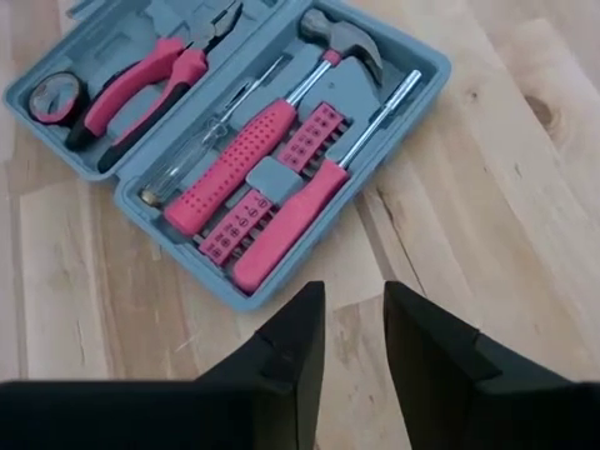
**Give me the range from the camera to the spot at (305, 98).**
Roughly 10.3 in from the viewpoint.

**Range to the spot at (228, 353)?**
It's 9.2 in away.

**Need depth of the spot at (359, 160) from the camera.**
9.6 in or so.

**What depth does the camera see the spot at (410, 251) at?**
Maybe 9.4 in.

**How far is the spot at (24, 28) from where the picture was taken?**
Roughly 13.9 in from the viewpoint.

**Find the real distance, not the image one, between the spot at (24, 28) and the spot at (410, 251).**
Looks like 14.6 in.

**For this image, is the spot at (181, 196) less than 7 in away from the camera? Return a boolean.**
false

